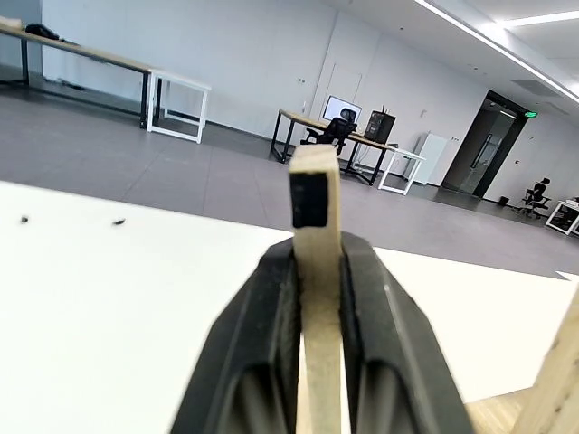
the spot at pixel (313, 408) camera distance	10.2 centimetres
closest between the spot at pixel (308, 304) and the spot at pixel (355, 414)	the spot at pixel (355, 414)
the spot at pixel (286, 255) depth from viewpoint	7.7 centimetres
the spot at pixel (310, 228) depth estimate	7.3 centimetres
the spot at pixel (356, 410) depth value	6.0 centimetres
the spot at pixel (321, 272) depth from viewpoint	7.7 centimetres
